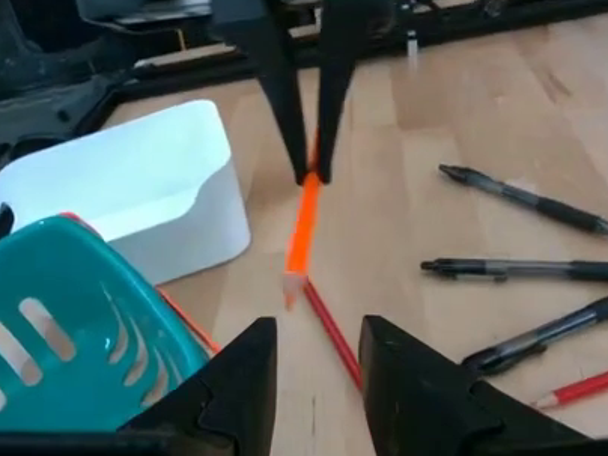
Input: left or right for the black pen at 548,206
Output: Compared with the jaws, the black pen at 548,206 is off to the right.
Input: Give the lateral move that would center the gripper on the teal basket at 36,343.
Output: For the fingers to line up with the teal basket at 36,343, the hand should shift 17.9 cm to the left.
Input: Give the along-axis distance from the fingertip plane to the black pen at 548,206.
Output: In the pointing direction, the distance still to close between the jaws and the black pen at 548,206 is 23.5 cm.
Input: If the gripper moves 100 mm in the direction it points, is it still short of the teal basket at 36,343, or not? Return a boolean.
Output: true
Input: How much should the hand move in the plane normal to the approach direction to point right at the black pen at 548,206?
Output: To center the black pen at 548,206 on the tool axis, the gripper moves 17.9 cm to the right and 2.8 cm down.
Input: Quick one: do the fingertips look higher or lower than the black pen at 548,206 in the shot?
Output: The fingertips are lower in the shot.
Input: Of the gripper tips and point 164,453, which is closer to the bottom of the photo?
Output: Point 164,453 is closer to the bottom edge than the gripper tips.
